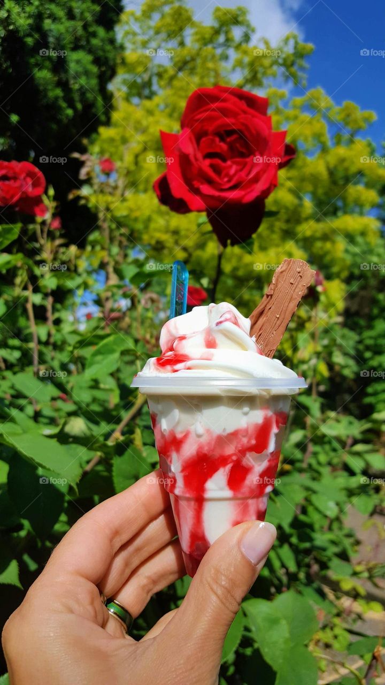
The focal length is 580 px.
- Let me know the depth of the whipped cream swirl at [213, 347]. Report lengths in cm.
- Looks like 27.9cm.
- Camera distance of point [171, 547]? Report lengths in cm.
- 38.4cm.
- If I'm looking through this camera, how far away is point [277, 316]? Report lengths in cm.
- Roughly 30.6cm.
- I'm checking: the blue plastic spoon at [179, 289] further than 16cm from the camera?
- Yes
